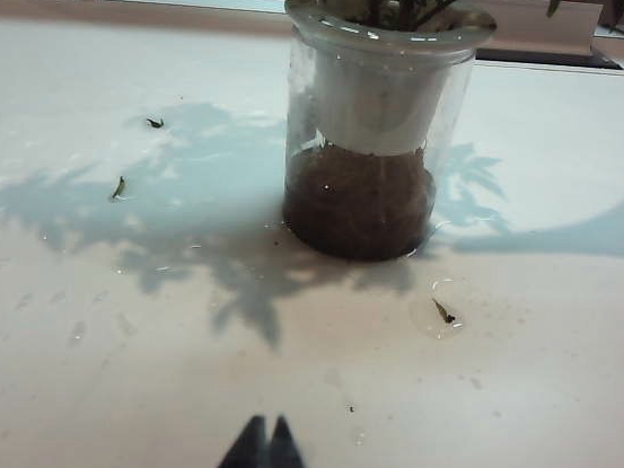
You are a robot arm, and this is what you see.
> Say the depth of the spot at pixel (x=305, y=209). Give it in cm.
32.1 cm
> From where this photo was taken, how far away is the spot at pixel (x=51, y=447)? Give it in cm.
21.3 cm
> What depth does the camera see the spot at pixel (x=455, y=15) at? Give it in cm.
27.4 cm
